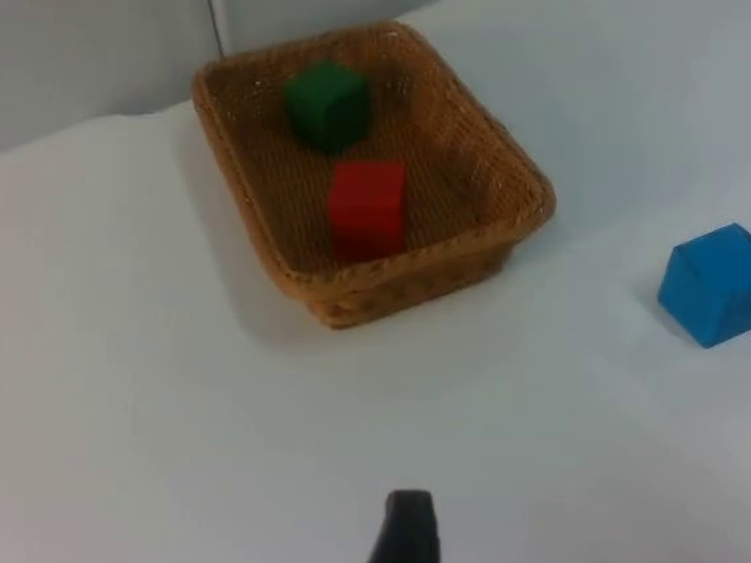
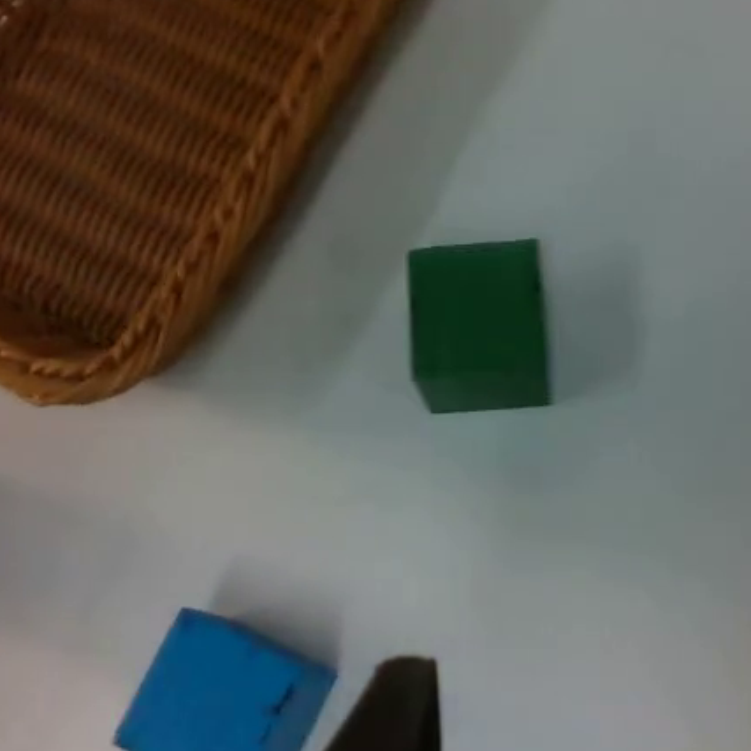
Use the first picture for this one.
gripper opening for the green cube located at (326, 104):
7.2 centimetres.
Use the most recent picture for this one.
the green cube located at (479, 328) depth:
38.3 centimetres.
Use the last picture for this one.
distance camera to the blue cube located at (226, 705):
35.6 centimetres.
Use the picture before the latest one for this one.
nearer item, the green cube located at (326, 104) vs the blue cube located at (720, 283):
The blue cube.
